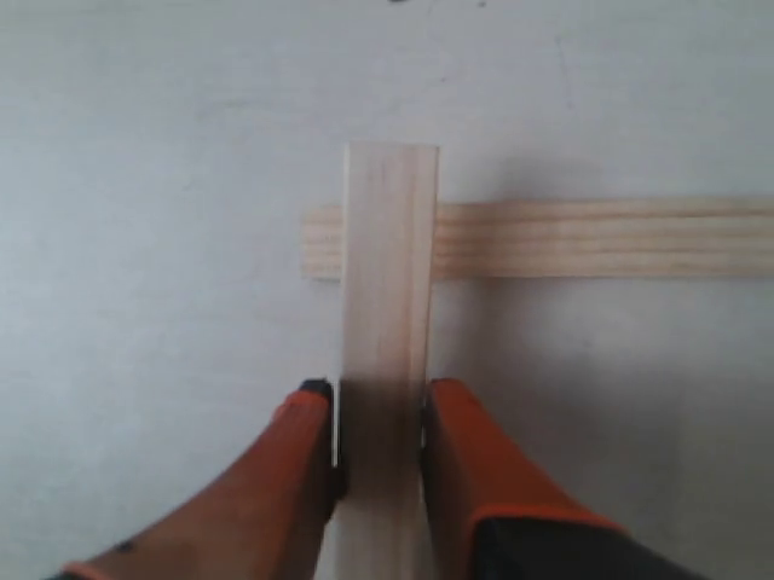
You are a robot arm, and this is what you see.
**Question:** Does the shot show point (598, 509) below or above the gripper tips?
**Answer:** below

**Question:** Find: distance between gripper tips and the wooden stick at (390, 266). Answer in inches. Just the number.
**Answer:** 1.3

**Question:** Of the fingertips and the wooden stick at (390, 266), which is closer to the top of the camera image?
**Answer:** the wooden stick at (390, 266)

